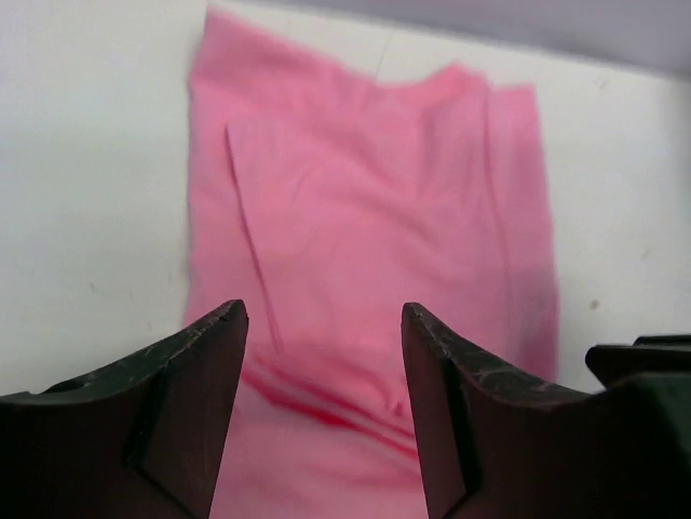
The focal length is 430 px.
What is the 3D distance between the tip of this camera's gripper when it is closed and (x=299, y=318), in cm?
9.8

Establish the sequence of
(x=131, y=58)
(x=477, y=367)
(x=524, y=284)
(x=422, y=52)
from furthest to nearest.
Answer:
(x=422, y=52) > (x=524, y=284) > (x=131, y=58) > (x=477, y=367)

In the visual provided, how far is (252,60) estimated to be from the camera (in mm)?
281

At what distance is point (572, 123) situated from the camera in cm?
35.4

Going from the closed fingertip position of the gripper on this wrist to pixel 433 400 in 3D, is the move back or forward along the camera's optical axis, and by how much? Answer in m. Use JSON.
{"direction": "back", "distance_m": 0.051}

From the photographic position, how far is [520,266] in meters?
0.30

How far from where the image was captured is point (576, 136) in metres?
0.35

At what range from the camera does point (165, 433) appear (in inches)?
3.28

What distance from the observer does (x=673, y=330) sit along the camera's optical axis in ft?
1.06

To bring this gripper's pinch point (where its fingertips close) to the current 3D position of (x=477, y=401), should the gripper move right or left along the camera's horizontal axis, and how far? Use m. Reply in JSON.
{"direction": "right", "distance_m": 0.028}

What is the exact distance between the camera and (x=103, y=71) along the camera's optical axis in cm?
25.3

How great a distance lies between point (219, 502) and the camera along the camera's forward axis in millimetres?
209

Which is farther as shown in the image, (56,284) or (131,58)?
(131,58)

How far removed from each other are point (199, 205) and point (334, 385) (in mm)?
129

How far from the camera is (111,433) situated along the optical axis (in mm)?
64

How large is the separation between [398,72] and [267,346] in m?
0.22

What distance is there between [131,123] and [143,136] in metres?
0.01

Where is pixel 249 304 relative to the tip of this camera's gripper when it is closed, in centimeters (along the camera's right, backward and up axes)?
(-4.4, -9.0, -0.6)

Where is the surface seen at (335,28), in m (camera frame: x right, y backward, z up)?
(-0.001, -0.311, 0.173)

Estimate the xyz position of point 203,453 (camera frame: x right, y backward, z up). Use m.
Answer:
(-0.034, -0.106, -0.048)

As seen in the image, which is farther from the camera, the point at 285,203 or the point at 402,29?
the point at 402,29

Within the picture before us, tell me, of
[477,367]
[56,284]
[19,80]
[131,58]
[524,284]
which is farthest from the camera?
[524,284]

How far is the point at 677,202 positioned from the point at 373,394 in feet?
1.06

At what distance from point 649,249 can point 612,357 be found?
7.07 inches

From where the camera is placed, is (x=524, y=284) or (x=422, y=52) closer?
(x=524, y=284)

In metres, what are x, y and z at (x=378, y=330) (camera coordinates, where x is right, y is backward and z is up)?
(0.025, -0.256, -0.040)

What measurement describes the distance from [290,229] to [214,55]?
0.13 metres
